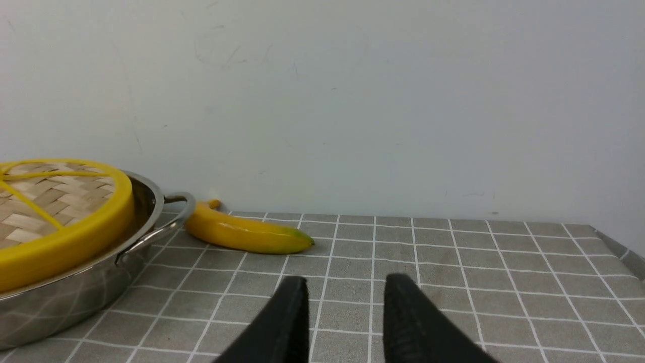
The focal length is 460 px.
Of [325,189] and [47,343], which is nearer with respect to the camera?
[47,343]

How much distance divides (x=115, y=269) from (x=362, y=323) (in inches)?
8.60

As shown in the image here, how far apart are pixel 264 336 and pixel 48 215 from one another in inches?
15.02

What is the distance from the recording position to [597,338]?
391 millimetres

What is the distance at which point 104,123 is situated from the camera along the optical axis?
585 millimetres

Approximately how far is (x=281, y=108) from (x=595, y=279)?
1.287 ft

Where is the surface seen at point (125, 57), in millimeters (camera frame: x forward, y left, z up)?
(548, 246, 158)

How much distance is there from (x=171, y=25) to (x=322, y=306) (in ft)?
1.182

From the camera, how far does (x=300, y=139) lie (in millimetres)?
571

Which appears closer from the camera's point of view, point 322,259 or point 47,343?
point 47,343

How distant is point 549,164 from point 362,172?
0.741 ft

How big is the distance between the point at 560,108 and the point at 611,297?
8.47 inches

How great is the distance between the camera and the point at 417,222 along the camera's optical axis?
1.900ft

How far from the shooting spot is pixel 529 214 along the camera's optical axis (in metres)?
0.586

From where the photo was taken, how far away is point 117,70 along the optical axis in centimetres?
55.5

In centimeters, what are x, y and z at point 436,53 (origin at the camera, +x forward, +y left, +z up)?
(51.5, -11.7, 15.3)

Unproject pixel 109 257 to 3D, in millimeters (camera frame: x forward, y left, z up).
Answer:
(375, 181, -56)

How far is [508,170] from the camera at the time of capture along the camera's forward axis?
565 mm

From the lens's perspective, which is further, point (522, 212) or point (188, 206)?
point (522, 212)

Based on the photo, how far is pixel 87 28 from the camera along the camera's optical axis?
537mm

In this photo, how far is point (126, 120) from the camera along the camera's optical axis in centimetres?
58.0
